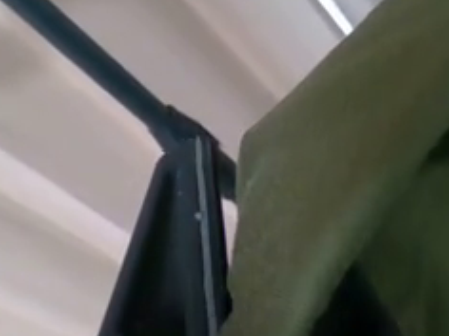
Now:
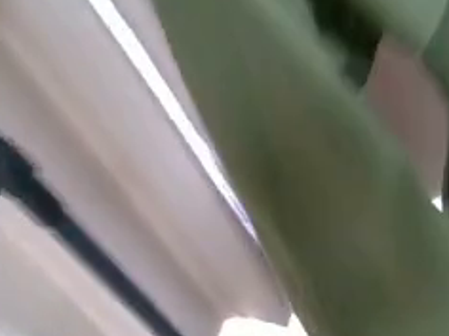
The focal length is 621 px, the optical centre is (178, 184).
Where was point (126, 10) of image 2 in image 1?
out of view
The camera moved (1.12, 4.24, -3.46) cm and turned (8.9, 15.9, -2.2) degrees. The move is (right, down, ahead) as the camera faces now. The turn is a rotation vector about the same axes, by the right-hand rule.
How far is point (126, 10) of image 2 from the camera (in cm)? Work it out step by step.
Match in image 1: out of view, so can't triangulate
Depth: about 61.5 cm
